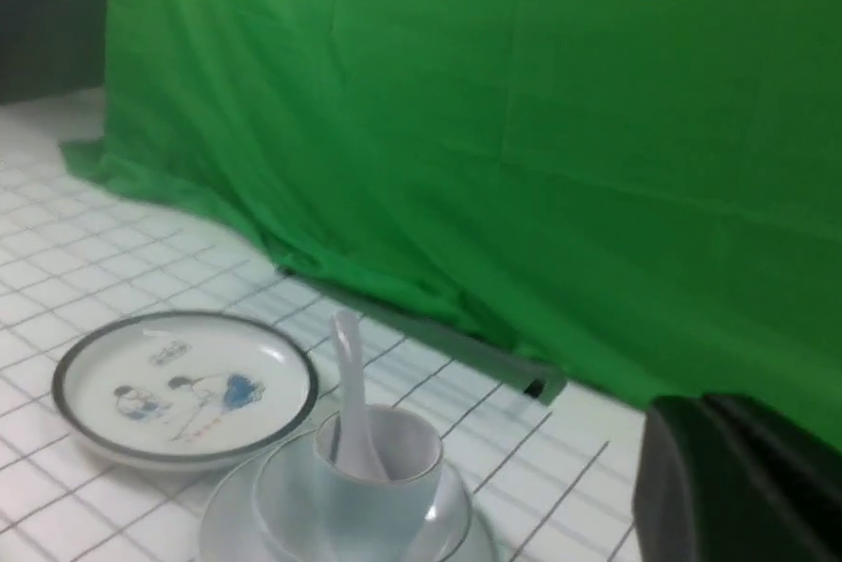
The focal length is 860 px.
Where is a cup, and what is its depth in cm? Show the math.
Location: (369, 511)
Edges: (313, 483), (438, 483)
Span in pixels = 438 - 313 = 125 px
Real span ≈ 7.0 cm
Distance from the camera = focal length * real span / span in pixels = 860 * 7.0 / 125 = 48.2 cm
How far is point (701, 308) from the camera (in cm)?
66.2
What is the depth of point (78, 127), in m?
1.126
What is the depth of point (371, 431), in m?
0.510
